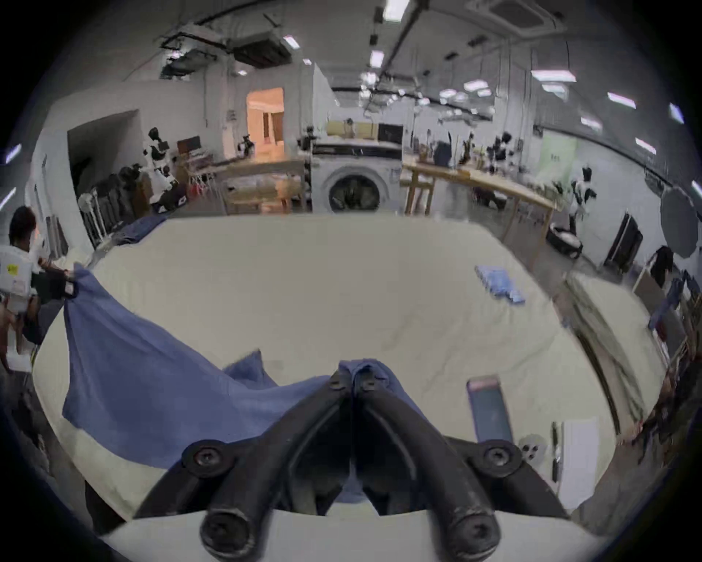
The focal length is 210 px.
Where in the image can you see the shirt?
(143, 372)

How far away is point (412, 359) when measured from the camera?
1.217 feet

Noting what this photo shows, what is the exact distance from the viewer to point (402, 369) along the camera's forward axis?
35.5 centimetres

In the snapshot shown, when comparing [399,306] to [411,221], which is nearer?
[399,306]

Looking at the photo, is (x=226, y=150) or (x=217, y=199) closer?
(x=217, y=199)

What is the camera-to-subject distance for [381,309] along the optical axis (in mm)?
468

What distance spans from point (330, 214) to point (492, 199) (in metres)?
3.88

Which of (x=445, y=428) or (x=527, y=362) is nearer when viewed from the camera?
(x=445, y=428)

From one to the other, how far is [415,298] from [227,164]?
1.69m

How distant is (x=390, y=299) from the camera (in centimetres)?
49.2

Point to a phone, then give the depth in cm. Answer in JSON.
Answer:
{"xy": [490, 413], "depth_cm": 27.2}

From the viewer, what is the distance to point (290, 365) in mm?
352

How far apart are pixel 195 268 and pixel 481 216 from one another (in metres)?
3.79

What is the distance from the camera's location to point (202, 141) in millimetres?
3972

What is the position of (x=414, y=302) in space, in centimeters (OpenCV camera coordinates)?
(15.3, 5.1, 48.9)

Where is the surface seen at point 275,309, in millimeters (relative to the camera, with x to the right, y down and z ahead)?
(-173, 64, 452)

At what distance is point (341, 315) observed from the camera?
45.0 centimetres

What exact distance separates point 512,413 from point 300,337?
0.46 metres

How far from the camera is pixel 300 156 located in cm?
128.9
